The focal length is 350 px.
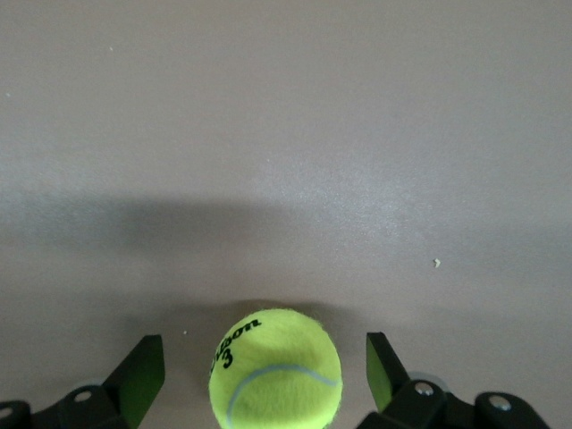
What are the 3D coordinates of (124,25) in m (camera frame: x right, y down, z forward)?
(-0.097, -0.113, 0.202)

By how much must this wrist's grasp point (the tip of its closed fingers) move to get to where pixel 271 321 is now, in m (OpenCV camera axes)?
(0.002, -0.007, 0.010)

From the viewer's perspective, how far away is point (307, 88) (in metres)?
0.209

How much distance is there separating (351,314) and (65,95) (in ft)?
0.705

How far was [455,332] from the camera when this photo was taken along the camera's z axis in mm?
216

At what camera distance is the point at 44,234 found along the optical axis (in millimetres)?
202

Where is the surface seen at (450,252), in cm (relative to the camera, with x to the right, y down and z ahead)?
(10.1, 2.3, 21.5)

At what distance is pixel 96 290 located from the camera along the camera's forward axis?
0.668ft

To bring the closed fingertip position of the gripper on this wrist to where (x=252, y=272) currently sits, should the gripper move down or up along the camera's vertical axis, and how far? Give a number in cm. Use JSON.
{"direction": "up", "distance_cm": 2.6}

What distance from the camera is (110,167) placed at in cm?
20.3

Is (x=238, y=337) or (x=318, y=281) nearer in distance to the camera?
(x=238, y=337)

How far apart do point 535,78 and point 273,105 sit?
0.167 meters

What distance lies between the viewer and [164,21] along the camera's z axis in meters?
0.203

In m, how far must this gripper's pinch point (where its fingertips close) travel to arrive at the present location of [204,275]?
0.063

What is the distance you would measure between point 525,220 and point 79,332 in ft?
0.928

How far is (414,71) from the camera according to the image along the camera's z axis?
0.695 ft

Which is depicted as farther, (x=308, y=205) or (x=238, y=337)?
(x=308, y=205)

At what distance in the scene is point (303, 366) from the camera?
0.156 m

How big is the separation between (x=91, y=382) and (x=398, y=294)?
19.0 cm

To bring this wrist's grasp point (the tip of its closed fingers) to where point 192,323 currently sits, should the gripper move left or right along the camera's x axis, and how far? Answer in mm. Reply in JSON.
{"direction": "left", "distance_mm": 47}

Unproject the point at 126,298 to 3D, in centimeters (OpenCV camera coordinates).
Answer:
(-9.6, 4.9, 20.5)

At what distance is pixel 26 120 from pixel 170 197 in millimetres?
94

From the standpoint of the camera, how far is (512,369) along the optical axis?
218mm

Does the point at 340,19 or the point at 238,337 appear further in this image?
the point at 340,19

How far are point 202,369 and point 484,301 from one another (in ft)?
0.592
